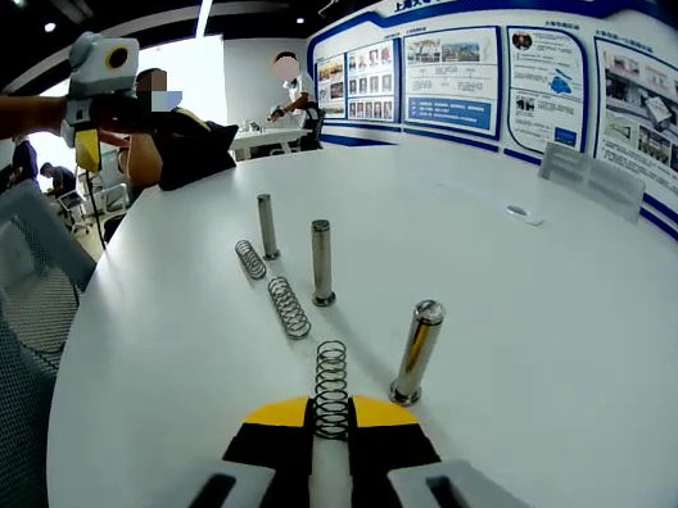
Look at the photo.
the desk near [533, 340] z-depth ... 0.144 metres.
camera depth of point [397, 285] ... 0.203 metres.
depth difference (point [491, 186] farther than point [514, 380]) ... 0.389 metres.
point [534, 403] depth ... 0.103 metres.
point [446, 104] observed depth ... 2.143 metres.
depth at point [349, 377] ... 0.131 metres.
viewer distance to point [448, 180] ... 0.522 metres.
